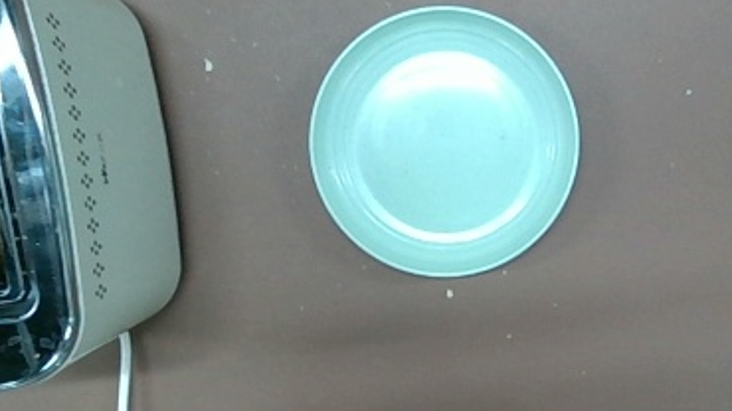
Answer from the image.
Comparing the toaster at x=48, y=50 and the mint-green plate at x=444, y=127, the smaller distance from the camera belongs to the toaster.
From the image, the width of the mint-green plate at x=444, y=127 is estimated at 0.20 m.
